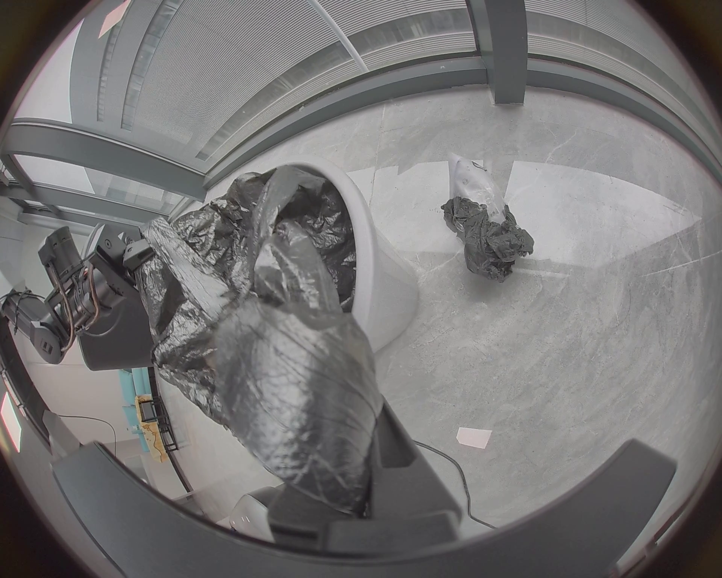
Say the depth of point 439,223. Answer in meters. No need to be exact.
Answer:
Roughly 0.30 m.
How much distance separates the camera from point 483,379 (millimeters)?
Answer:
Roughly 240 mm.
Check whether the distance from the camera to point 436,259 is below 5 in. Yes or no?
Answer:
No.
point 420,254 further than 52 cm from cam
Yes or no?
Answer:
No.
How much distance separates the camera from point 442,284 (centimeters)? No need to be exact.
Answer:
Roughly 29 cm.
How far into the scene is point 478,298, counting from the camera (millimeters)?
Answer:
Roughly 259 mm.
